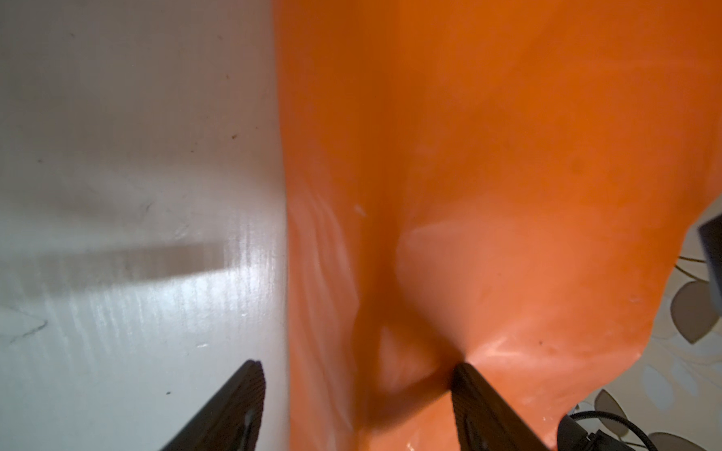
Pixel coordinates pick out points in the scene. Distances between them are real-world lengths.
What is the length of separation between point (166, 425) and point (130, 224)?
9.8 centimetres

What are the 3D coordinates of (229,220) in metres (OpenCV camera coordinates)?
(-0.055, -0.002, 0.112)

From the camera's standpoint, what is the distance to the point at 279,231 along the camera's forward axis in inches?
4.92

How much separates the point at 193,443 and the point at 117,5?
111mm

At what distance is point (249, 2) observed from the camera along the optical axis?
9.1 centimetres

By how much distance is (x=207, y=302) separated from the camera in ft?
0.393

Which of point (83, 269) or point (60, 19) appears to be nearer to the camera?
point (60, 19)

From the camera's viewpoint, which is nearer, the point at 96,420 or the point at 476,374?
the point at 476,374

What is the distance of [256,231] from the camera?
120 mm

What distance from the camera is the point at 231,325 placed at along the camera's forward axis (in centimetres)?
12.9

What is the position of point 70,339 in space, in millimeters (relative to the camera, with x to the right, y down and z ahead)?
(-108, 40, 99)

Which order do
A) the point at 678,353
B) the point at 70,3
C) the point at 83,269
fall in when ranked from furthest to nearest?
the point at 678,353 > the point at 83,269 > the point at 70,3

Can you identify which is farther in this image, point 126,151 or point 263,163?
point 263,163

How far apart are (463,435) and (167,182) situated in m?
0.128

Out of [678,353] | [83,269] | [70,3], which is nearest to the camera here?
[70,3]

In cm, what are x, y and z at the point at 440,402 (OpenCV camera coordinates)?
(3.1, 6.5, 10.7)

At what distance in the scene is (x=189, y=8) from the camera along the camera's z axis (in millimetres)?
84

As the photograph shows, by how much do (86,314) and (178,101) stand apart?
0.081 meters

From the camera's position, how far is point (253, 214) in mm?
117

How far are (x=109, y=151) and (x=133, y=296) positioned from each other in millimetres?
52

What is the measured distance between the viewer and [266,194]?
116 millimetres

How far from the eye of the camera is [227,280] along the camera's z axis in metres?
0.121

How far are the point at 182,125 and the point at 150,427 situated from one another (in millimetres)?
132
